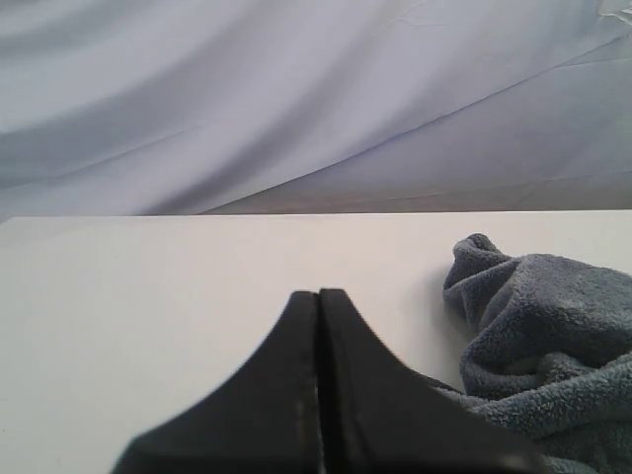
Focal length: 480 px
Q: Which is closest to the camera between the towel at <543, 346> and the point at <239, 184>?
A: the towel at <543, 346>
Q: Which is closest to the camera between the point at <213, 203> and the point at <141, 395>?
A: the point at <141, 395>
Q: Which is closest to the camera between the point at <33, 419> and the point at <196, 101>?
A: the point at <33, 419>
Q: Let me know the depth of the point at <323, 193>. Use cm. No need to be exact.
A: ~112 centimetres
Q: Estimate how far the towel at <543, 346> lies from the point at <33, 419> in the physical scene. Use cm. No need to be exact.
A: ~37 centimetres
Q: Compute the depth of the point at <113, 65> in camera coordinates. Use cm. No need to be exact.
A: ~100 centimetres
